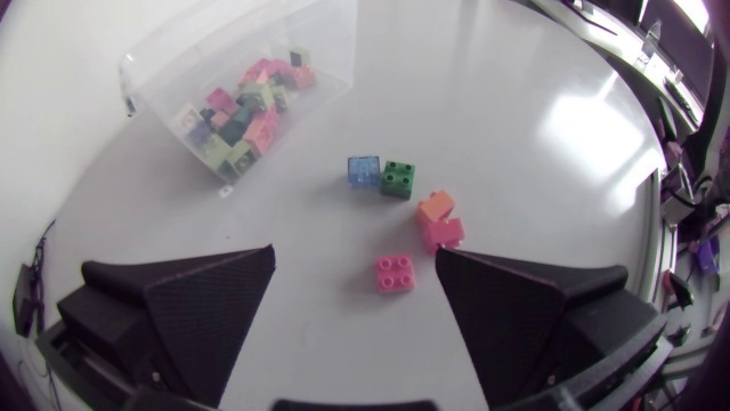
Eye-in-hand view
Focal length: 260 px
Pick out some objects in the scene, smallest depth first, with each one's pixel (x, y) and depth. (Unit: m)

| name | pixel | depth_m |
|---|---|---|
| clear plastic bin | [228, 79] | 0.196 |
| pink toy brick | [218, 99] | 0.205 |
| pink toy brick | [394, 273] | 0.212 |
| pink toy brick | [449, 233] | 0.213 |
| pink toy brick | [259, 72] | 0.221 |
| pink toy brick | [220, 119] | 0.222 |
| orange toy brick | [438, 206] | 0.228 |
| green toy brick | [259, 94] | 0.242 |
| green toy brick | [217, 151] | 0.244 |
| green toy brick | [244, 115] | 0.244 |
| green toy brick | [299, 56] | 0.247 |
| green toy brick | [233, 133] | 0.247 |
| translucent blue toy brick | [364, 171] | 0.255 |
| green toy brick | [397, 178] | 0.258 |
| green toy brick | [280, 94] | 0.266 |
| pink toy brick | [302, 77] | 0.276 |
| green toy brick | [241, 156] | 0.279 |
| pink toy brick | [270, 117] | 0.280 |
| pink toy brick | [258, 135] | 0.282 |

